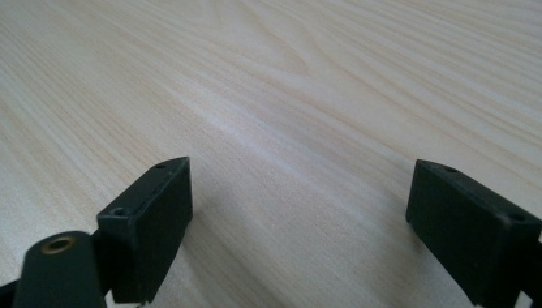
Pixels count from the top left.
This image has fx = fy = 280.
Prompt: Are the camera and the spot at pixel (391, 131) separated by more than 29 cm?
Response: No

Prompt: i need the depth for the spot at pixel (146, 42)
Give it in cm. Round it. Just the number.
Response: 15

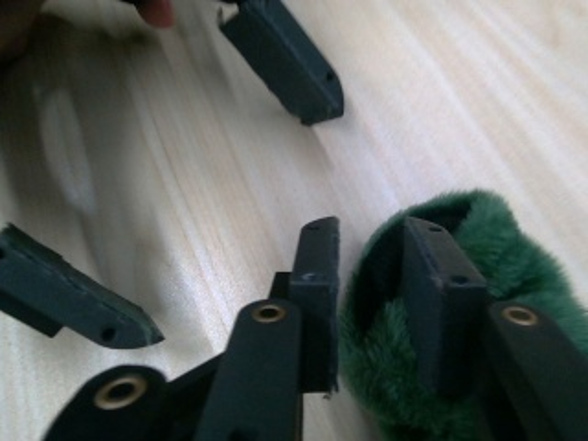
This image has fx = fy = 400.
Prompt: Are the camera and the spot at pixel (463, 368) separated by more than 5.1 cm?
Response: Yes

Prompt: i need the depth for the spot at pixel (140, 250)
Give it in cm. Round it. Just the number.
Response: 13

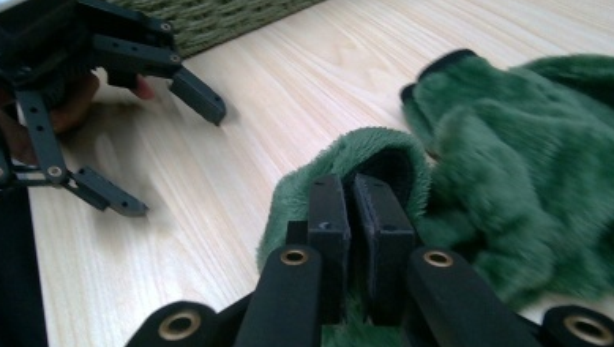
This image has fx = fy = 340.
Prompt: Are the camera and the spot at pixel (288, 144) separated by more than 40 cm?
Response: No

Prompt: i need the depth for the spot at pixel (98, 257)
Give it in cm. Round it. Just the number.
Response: 20

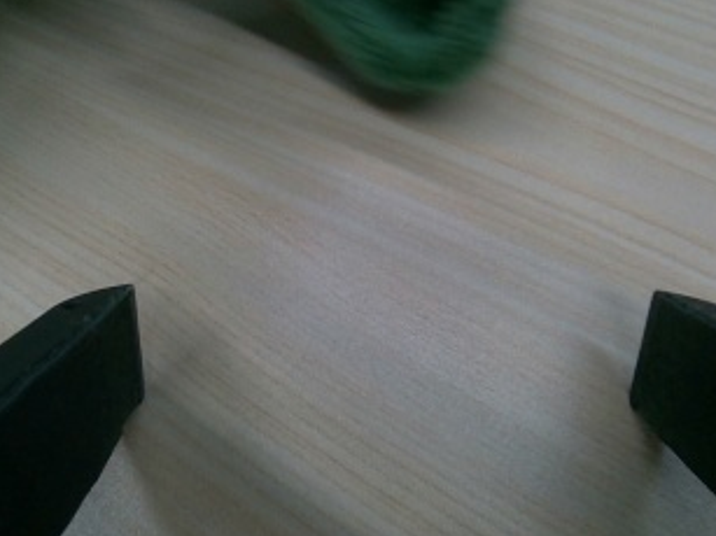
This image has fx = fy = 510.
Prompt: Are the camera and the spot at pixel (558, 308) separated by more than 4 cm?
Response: Yes

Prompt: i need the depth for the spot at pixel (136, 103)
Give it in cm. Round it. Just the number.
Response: 13

